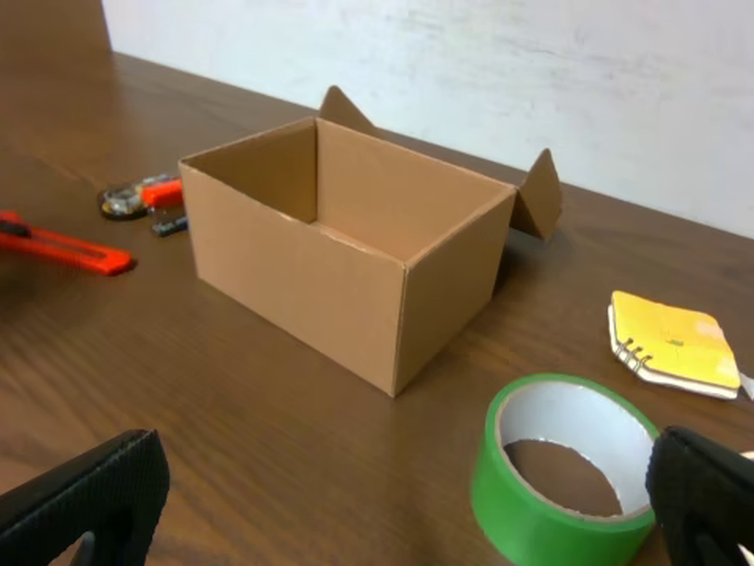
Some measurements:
**Question:** The box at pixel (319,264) or the yellow spiral notebook: which one is nearer the fingertips?
**Answer:** box

